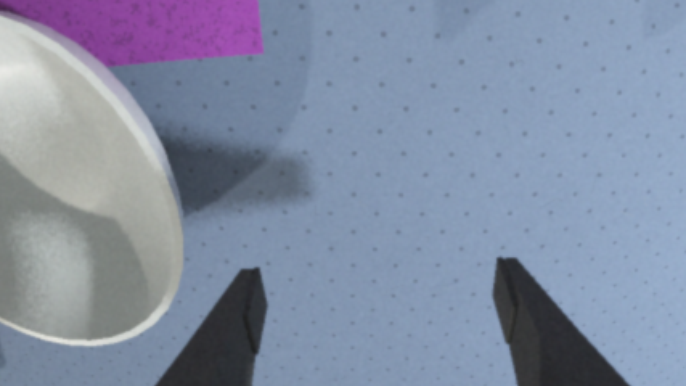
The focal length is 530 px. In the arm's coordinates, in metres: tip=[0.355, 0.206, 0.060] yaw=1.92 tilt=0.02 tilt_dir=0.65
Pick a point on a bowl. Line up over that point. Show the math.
Bowl: pixel (28, 177)
Where the gripper would land: (374, 182)
Gap right in the picture ~ -0.140 m
Gap up in the picture ~ 0.010 m
Picture right, in the arm's axes = (cos(yaw), sin(yaw)) = (cos(1.92), sin(1.92)) = (-0.342, 0.940)
Picture up, in the arm's axes = (-sin(yaw), cos(yaw)) = (-0.940, -0.342)
Move = gap right * picture right + gap up * picture up = -0.140 * (-0.342, 0.940) + 0.010 * (-0.940, -0.342) = (0.038, -0.135) m
Goal = tip + move = (0.355, 0.206) + (0.038, -0.135) = (0.393, 0.071) m
Length of the move = sqrt(0.038**2 + (-0.135)**2) = 0.140 m
Lined up before the move (within 0.02 m)? 0.140 >= 0.02, so no
